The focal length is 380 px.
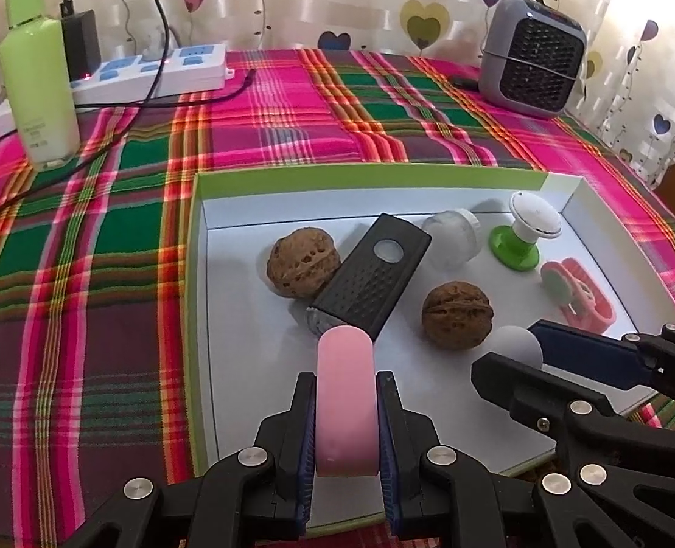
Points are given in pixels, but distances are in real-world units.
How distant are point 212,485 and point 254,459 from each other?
0.012 m

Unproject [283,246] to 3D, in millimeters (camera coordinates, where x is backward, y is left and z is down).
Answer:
(-147, 21, -11)

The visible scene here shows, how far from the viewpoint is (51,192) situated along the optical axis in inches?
7.55

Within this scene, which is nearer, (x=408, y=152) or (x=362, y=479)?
(x=362, y=479)

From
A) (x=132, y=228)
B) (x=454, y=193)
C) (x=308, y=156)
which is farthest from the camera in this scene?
(x=308, y=156)

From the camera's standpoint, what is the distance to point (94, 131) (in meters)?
0.242

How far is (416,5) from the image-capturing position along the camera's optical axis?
409 millimetres

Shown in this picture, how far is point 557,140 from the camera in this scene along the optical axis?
1.100 ft

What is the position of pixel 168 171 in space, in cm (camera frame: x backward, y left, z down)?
(-21.1, 10.5, -6.5)

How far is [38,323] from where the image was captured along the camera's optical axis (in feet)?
0.444

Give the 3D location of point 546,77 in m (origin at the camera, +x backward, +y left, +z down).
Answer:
(-0.316, -0.221, -0.213)

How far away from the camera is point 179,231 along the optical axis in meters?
0.180

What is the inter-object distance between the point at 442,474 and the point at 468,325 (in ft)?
0.268

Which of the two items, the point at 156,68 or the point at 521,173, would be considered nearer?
the point at 521,173

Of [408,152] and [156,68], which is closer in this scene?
[408,152]

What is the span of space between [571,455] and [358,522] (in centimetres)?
5.9

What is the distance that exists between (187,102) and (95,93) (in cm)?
9.5

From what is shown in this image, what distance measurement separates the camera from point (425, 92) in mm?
346

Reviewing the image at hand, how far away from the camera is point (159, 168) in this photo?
0.212m

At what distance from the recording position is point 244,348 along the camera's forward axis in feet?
0.469

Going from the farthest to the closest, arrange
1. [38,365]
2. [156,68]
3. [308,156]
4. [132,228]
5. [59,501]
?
[156,68], [308,156], [132,228], [38,365], [59,501]

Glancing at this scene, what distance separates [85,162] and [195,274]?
16.7 centimetres

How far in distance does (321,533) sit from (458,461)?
0.042m
